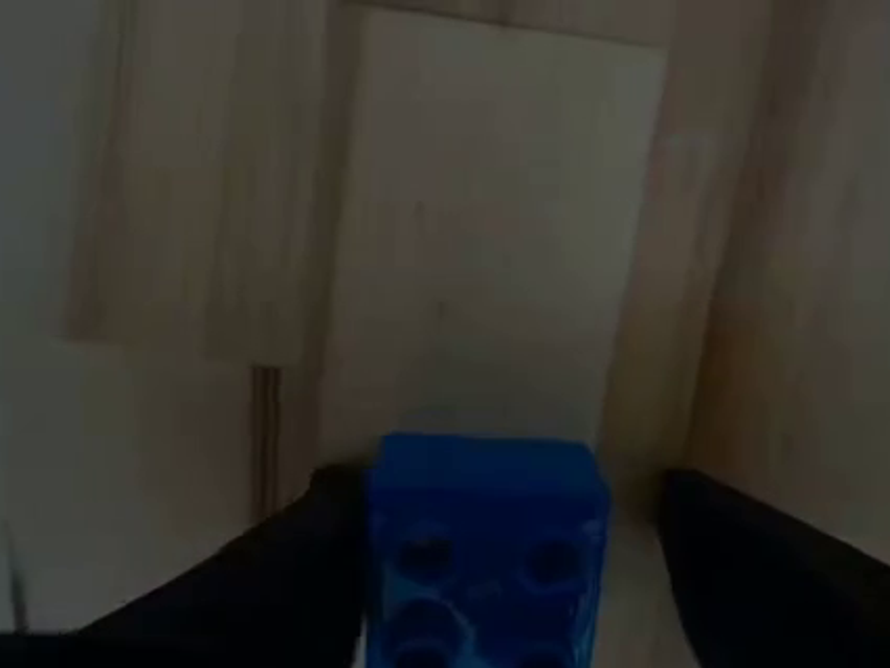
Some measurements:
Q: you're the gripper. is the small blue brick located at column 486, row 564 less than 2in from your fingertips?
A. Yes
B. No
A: A
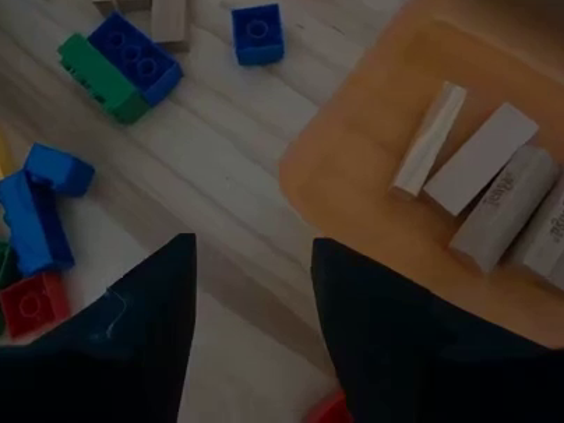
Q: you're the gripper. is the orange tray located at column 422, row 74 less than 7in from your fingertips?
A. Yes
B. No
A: B
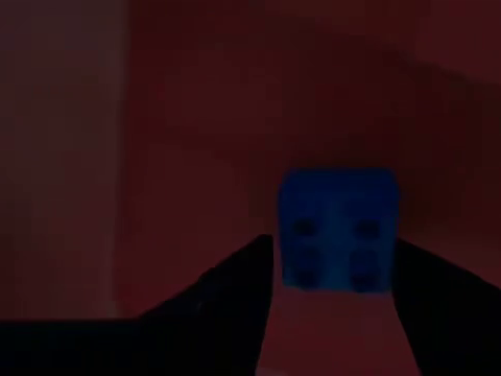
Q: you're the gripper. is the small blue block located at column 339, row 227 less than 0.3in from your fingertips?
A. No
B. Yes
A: A
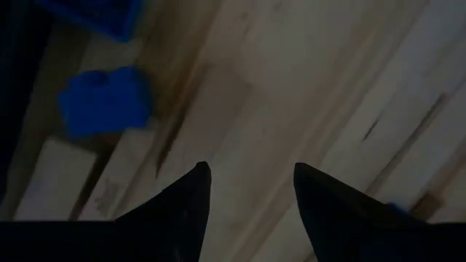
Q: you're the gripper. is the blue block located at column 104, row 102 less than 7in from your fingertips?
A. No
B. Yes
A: B
